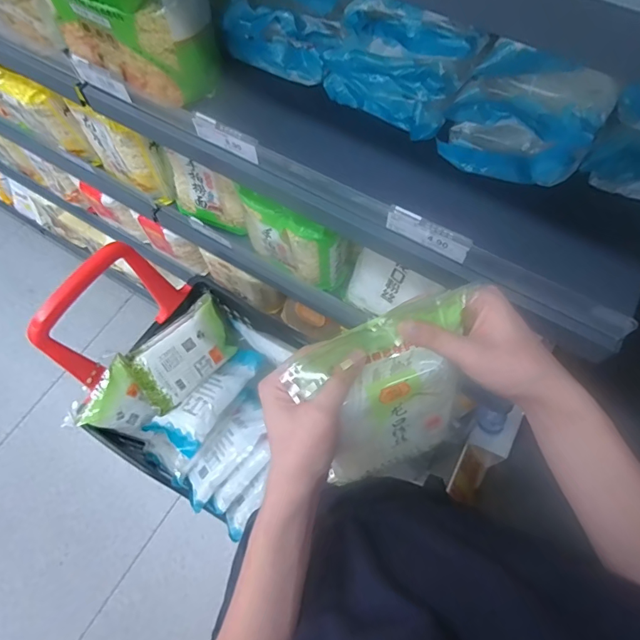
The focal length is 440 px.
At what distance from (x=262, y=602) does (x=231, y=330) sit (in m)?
0.786

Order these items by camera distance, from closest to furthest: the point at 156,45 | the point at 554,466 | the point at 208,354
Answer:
the point at 554,466, the point at 156,45, the point at 208,354

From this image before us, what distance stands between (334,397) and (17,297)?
69.04 inches

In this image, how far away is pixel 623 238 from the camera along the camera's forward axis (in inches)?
25.72

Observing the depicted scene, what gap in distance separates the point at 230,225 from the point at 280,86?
0.318 metres

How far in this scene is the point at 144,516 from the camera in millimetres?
1460

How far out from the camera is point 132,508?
4.817ft

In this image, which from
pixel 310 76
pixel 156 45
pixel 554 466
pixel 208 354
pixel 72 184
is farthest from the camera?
pixel 72 184

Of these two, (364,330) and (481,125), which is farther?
(481,125)

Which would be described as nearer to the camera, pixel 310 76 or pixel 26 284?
pixel 310 76

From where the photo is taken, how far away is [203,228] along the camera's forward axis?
906mm

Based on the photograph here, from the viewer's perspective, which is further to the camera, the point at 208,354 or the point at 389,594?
the point at 208,354

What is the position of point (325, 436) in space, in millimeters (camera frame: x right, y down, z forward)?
(5, 92, 350)

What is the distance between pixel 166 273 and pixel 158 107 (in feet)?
2.465

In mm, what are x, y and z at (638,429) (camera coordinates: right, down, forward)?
(507, 175, 704)

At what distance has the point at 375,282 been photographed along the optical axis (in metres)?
0.776

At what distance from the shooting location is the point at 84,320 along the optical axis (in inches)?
65.23

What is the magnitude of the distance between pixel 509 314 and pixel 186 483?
2.683ft

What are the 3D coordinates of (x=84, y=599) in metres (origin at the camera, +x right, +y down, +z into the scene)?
(-0.732, 0.871, 1.377)

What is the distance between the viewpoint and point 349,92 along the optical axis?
2.021 ft

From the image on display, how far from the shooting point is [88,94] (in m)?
0.657

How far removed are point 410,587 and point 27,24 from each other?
2.743 ft

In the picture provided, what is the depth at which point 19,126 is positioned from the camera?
97.4 cm
